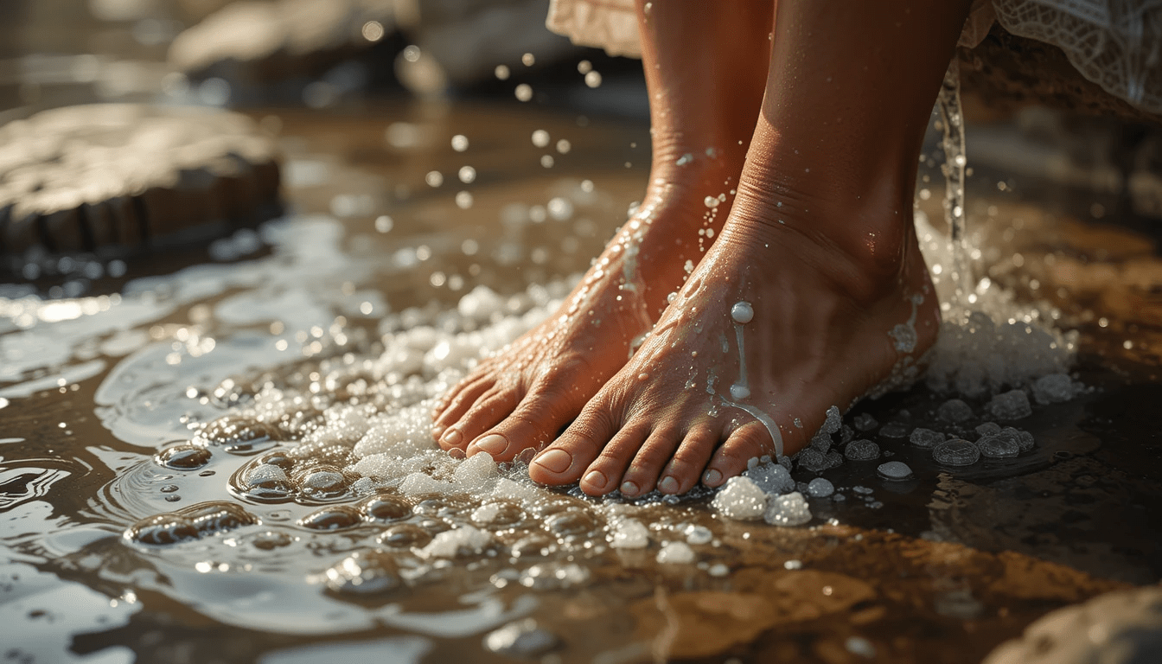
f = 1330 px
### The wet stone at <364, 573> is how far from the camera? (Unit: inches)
Roughly 24.1 inches.

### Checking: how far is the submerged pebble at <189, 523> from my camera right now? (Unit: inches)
It's 25.9 inches away.

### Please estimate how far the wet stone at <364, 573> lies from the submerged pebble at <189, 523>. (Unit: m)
roughly 0.105 metres

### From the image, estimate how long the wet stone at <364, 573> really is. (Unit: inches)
Looks like 1.4 inches.

